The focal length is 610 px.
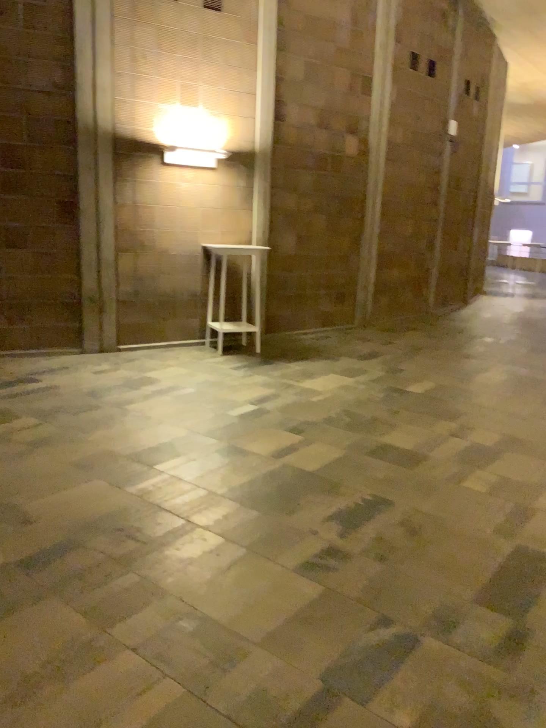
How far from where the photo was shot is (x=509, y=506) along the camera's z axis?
324 centimetres

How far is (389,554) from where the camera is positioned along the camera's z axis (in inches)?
107

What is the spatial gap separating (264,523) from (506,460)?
5.85 ft

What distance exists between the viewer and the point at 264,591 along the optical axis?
7.93 ft

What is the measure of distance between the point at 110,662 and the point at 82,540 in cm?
81

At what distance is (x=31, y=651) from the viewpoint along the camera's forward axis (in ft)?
6.68

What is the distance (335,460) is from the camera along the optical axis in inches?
148

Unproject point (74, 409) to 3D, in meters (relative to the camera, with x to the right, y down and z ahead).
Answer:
(-1.47, 0.40, 4.48)

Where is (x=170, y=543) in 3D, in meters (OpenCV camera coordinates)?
(-0.46, 0.84, 2.73)

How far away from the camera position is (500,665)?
2062 mm

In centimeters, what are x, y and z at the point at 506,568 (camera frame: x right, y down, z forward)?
(102, 93, 264)

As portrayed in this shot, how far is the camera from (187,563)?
2580 mm

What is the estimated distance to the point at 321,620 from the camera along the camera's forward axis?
2.25m

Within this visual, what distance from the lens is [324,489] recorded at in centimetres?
336

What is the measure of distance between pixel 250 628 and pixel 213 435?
201 centimetres

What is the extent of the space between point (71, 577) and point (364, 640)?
1.18 meters

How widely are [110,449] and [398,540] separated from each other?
1.88 m
